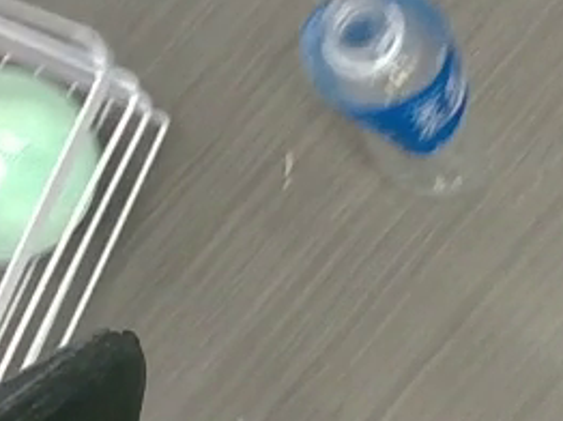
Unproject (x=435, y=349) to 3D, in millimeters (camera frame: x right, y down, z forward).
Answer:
(92, 82, 492)

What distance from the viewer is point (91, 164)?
0.50m

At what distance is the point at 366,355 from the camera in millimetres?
504

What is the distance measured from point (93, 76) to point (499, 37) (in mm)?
254

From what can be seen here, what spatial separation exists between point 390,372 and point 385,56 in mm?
228

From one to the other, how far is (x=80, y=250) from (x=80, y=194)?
78mm

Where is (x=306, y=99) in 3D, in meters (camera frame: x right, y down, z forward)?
(0.017, -0.070, 0.544)

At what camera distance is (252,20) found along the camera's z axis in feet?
1.85

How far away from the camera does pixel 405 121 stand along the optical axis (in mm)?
361

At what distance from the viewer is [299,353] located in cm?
51.7

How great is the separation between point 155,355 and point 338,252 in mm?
133

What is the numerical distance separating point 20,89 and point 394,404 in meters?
0.28

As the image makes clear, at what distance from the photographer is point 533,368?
473 millimetres

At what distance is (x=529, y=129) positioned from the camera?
0.50 metres

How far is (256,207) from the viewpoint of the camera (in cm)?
54.1

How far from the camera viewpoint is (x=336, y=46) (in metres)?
0.34

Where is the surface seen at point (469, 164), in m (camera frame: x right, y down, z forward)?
(0.115, -0.028, 0.505)
